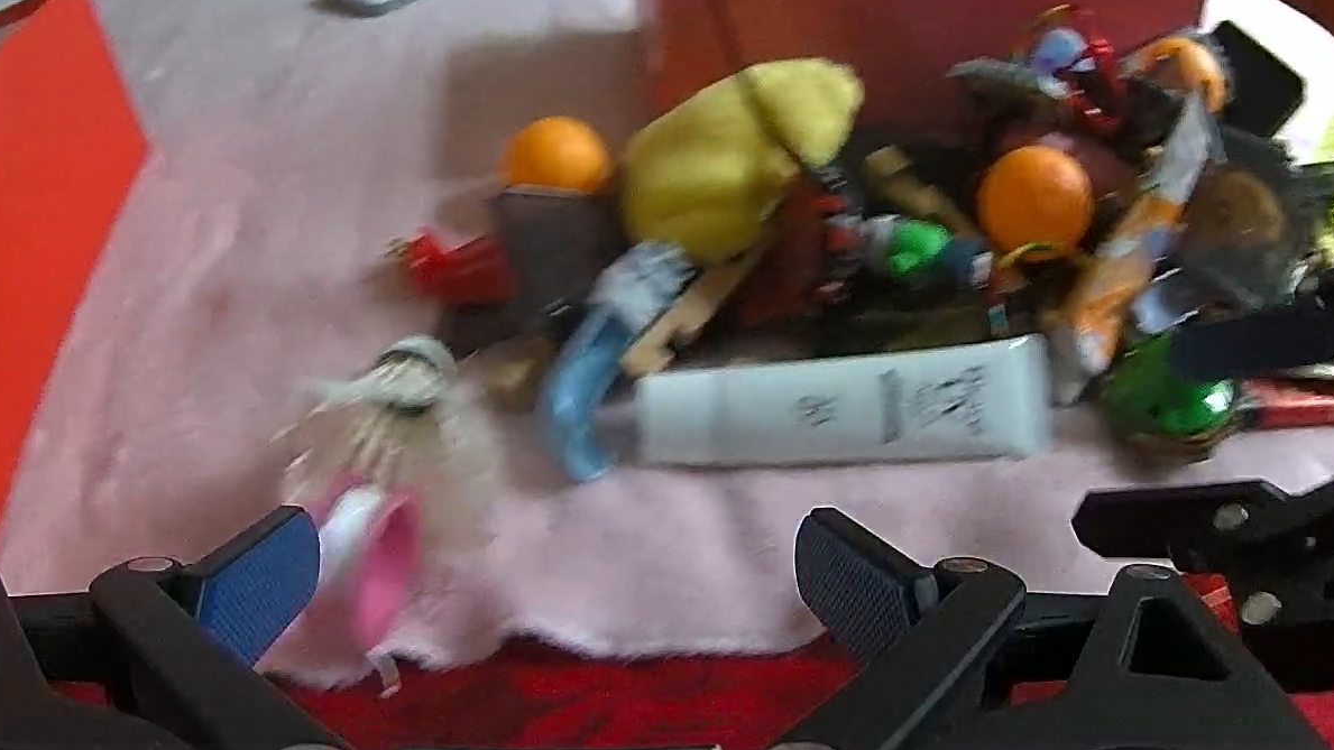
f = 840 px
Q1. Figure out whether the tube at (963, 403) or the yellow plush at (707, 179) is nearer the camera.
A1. The tube

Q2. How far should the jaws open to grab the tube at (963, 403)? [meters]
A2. Around 0.030 m

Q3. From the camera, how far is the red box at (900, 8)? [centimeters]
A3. Around 30.4 cm

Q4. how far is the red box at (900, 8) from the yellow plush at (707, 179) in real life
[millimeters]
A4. Around 122 mm

